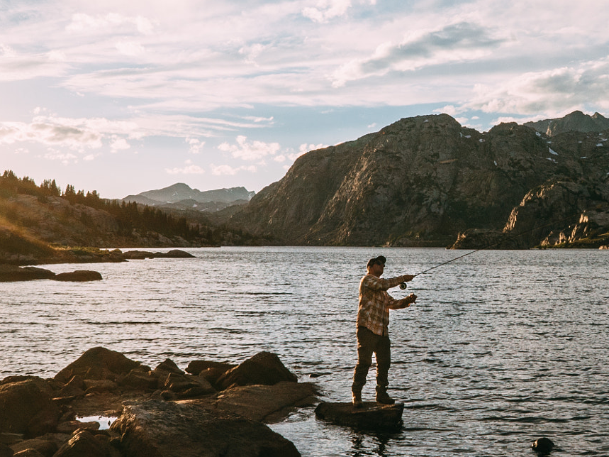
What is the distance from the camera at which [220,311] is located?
6967 cm

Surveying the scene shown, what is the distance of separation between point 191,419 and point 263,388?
7.73 meters

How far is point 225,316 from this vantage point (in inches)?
2589

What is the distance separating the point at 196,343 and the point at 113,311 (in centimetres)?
2564

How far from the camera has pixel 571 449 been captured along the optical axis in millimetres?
21068

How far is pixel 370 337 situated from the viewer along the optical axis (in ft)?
86.1

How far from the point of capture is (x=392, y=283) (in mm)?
26053

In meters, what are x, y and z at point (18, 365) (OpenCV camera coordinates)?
(-13.92, 6.66, 41.39)

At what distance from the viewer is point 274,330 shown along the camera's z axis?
5408cm

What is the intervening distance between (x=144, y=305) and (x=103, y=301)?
6.11 meters

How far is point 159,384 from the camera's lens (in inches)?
1257

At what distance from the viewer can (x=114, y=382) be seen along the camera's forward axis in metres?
32.6

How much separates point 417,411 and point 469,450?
5.42m

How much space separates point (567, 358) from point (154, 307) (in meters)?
47.8

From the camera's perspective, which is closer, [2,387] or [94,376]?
[2,387]

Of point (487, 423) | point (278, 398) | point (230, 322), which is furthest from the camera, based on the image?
point (230, 322)

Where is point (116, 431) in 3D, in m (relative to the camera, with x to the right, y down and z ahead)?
(-4.96, 5.55, 22.52)

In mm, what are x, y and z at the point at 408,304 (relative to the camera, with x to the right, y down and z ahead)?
(3658, 2572, 24752)

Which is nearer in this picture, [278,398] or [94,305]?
[278,398]

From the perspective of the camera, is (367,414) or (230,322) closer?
(367,414)

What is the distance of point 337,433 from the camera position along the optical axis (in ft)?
80.8

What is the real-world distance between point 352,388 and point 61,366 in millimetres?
17965

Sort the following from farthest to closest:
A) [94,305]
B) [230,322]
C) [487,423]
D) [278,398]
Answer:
[94,305] > [230,322] > [278,398] > [487,423]
